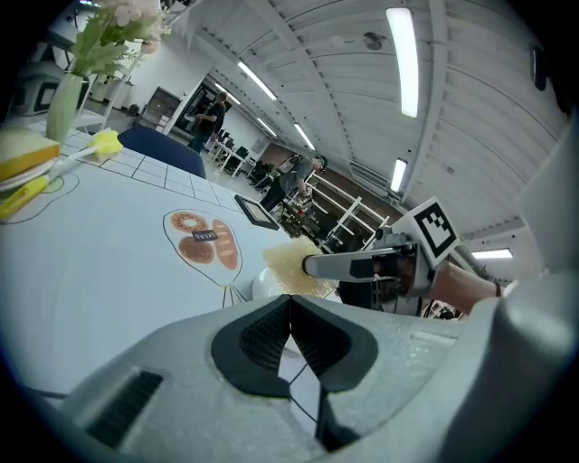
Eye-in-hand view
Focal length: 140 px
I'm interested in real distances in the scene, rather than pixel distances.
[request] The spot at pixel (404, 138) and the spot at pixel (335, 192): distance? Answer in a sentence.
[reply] The distance separating the spot at pixel (404, 138) and the spot at pixel (335, 192) is roughly 2.54m.
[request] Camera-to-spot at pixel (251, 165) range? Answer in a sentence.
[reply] Along the camera's viewing axis, the spot at pixel (251, 165) is 4.39m out.
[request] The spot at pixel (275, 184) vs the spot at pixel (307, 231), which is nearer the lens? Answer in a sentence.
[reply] In this photo, of the spot at pixel (275, 184) and the spot at pixel (307, 231), the one closer to the camera is the spot at pixel (275, 184).
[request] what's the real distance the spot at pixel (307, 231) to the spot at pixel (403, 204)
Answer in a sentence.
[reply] Taking depth into account, the spot at pixel (307, 231) and the spot at pixel (403, 204) are 2.95m apart.
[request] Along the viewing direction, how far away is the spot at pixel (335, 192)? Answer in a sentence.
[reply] In this image, the depth of the spot at pixel (335, 192) is roughly 4.14m.
